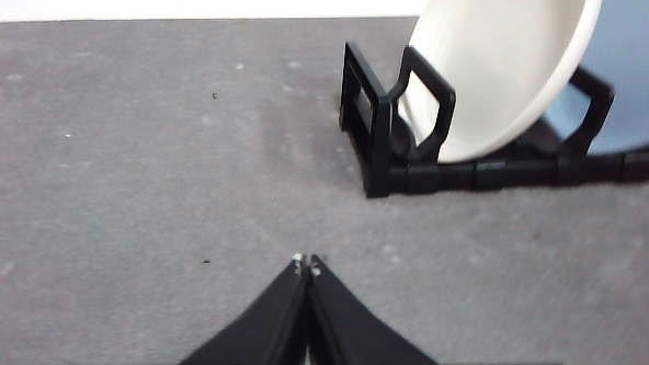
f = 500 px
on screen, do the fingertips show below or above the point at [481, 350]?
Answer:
above
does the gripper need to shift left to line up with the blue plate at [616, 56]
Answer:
no
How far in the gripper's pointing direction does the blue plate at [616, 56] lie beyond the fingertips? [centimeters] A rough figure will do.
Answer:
31 centimeters
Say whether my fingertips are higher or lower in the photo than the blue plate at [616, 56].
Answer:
lower
